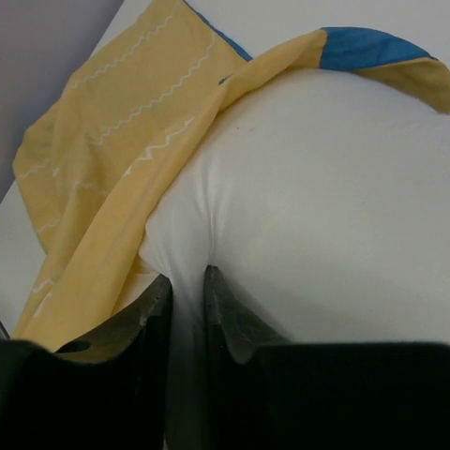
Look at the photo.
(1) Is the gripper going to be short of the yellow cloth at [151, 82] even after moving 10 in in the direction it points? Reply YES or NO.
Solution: YES
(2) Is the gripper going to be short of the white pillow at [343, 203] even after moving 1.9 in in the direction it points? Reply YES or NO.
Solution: NO
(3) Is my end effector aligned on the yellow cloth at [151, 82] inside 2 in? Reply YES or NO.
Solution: NO
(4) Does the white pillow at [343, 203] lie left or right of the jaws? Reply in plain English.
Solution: Measured against the claw, the white pillow at [343, 203] lies right.
